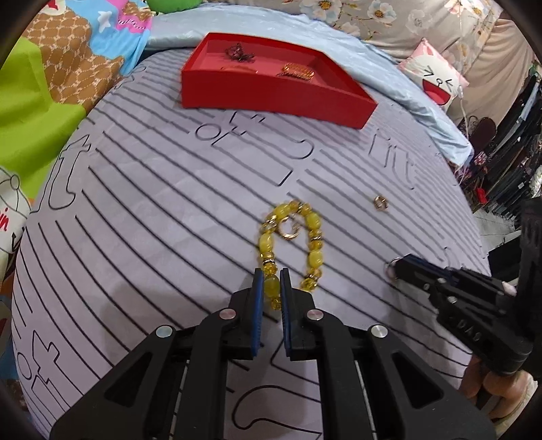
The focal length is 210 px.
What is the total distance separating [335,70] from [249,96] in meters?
0.22

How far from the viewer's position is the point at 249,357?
64 mm

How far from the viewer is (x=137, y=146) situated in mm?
159

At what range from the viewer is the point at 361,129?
26.6 centimetres

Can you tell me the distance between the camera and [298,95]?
0.20m

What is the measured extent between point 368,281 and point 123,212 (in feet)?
0.66

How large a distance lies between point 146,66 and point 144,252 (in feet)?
1.11

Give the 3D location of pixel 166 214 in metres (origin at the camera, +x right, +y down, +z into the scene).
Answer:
(-0.077, -0.004, 0.139)

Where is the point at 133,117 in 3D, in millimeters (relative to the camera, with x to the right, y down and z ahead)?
(-153, -114, 175)

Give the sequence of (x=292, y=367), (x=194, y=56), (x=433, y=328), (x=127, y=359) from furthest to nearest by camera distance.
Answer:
(x=194, y=56) > (x=433, y=328) > (x=292, y=367) > (x=127, y=359)

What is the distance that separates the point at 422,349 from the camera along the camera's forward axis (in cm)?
12.9

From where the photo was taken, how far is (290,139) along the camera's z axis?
0.685 ft

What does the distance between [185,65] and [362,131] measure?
248mm

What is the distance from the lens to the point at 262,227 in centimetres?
15.3

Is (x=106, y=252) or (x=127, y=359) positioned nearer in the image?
(x=127, y=359)

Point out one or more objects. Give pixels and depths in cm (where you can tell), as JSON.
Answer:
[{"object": "striped bed cover", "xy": [169, 202], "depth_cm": 14.3}, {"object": "bracelet", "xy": [271, 288]}, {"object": "red tray", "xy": [271, 91], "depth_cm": 19.6}, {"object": "small gold hoop", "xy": [290, 230]}]

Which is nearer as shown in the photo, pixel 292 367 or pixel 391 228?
pixel 292 367

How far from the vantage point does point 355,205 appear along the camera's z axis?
0.616 feet
